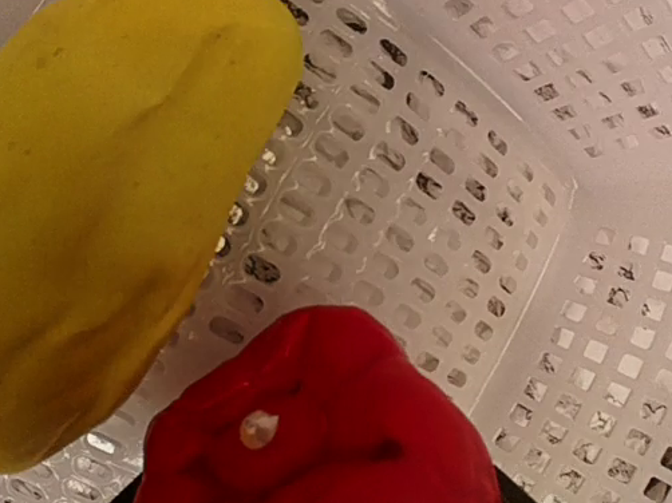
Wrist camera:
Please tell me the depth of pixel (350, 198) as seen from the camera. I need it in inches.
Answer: 5.1
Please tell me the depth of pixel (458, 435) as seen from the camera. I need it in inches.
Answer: 2.8
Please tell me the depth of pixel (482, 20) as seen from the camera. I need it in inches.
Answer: 4.7
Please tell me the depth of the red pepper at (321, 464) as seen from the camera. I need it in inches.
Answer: 2.7
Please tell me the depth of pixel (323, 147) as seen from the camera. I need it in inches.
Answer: 5.0
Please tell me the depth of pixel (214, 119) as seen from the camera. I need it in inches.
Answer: 2.8
